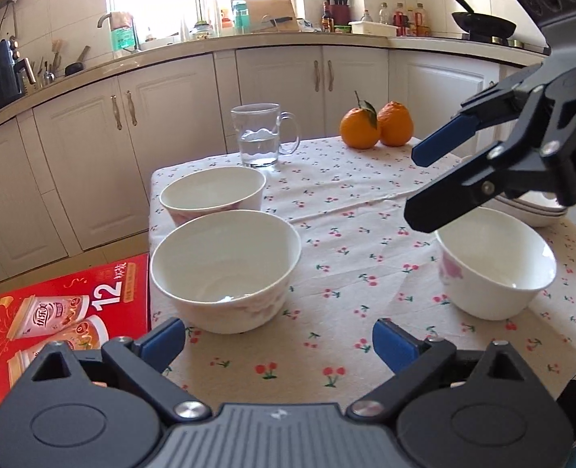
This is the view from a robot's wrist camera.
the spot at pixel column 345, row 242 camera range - 0.29 m
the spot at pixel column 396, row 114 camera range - 0.53 m
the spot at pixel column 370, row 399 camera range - 0.06 m
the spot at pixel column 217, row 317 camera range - 0.17 m
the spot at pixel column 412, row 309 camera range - 0.21 m
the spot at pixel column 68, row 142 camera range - 0.88 m
